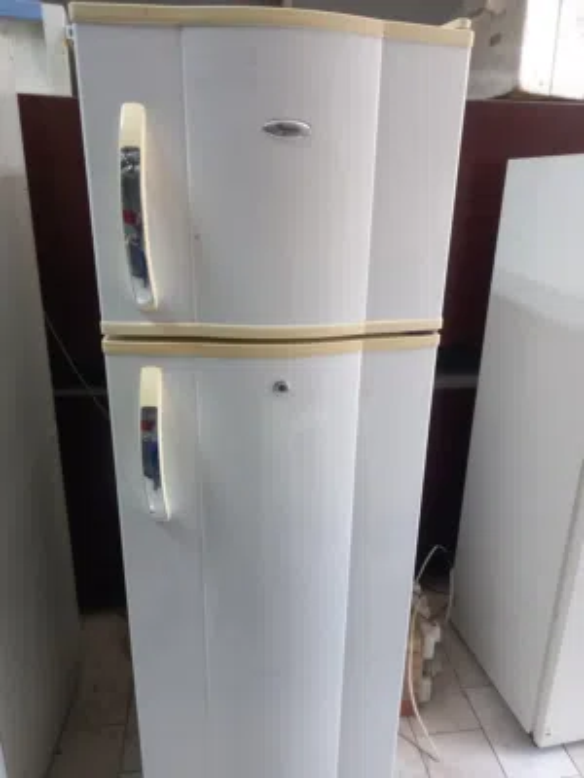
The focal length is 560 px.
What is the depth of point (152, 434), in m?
0.963
